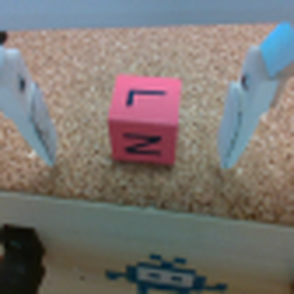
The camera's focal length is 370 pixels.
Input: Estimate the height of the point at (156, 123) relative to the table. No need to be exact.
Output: It's 35 millimetres up.
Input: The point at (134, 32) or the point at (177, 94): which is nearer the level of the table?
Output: The point at (134, 32) is lower.
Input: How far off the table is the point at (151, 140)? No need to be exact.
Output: Its height is 22 millimetres.
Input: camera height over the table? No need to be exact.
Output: The camera is at 169 millimetres.
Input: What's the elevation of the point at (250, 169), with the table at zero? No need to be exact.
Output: It's 0 millimetres up.
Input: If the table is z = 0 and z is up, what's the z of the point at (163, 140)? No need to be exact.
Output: Its height is 23 millimetres.
